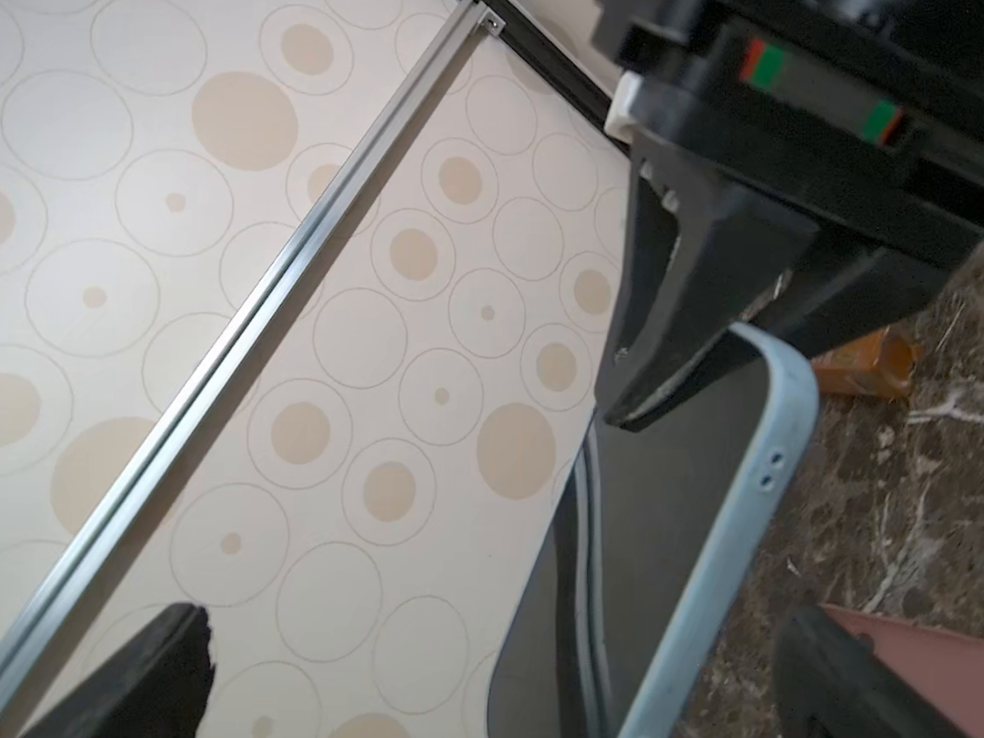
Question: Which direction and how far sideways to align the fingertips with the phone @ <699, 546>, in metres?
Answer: 0.044 to the right

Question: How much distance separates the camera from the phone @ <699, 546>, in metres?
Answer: 0.117

